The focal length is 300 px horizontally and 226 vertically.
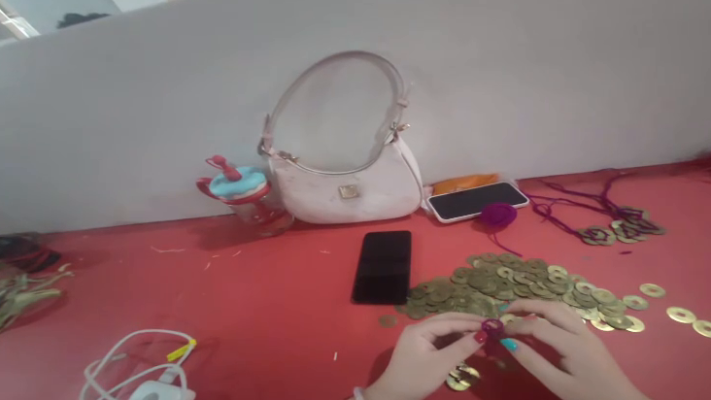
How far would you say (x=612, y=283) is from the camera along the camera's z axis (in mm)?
338

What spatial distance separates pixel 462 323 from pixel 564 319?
0.086 meters

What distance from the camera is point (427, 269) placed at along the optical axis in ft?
1.346

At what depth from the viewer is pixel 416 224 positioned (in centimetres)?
49.8

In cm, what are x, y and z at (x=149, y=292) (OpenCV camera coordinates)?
(-34.6, 20.8, 51.1)

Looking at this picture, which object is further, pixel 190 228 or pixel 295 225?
pixel 190 228

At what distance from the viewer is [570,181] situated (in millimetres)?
517

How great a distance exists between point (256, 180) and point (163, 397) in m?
0.380

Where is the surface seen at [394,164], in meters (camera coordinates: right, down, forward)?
(0.058, -0.067, 0.451)

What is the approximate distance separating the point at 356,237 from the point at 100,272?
513 mm

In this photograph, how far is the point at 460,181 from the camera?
547 millimetres

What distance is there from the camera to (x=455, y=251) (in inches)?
16.98

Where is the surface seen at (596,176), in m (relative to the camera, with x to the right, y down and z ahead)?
(0.415, -0.053, 0.513)

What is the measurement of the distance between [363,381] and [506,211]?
34.5 cm

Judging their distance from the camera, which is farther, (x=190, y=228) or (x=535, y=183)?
(x=190, y=228)

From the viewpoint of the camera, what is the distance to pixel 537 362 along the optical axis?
8.83 inches

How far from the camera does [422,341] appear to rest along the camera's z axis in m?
0.261

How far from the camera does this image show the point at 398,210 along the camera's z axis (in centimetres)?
50.2

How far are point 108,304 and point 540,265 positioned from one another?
2.227 ft

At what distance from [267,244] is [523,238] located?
1.395 ft
